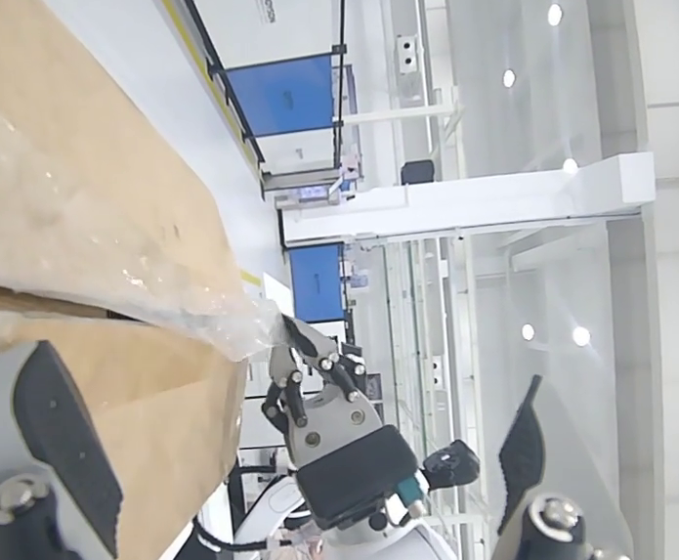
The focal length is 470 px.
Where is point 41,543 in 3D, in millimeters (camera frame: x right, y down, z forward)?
(-45, 40, 61)

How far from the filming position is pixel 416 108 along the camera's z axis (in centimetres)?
605.2

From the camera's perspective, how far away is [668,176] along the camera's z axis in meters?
4.43

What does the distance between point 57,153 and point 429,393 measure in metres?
6.74

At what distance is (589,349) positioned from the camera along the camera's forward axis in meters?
5.30

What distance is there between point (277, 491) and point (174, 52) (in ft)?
8.88

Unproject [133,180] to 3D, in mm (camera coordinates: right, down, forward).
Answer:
(-100, -49, 227)

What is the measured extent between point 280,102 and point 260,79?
378mm

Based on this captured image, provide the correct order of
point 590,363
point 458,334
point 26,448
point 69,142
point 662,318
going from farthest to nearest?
point 458,334
point 590,363
point 662,318
point 69,142
point 26,448

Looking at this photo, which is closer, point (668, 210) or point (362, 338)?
point (668, 210)

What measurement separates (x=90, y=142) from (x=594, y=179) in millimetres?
5295

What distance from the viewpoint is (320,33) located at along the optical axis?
11.843 feet

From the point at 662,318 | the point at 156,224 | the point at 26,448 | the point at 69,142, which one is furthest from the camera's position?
the point at 662,318

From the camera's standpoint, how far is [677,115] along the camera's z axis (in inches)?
174.58

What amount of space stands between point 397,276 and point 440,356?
4.180 ft

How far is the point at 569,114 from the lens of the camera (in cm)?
517.5

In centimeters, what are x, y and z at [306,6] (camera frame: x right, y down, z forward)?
(-23.0, -179.1, 332.4)

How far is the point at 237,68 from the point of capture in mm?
3885

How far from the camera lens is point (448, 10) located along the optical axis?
615.0 cm

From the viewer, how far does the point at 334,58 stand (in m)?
3.89

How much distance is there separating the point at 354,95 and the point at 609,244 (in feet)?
10.73

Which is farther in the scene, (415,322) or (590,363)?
(415,322)

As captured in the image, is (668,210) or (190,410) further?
(668,210)
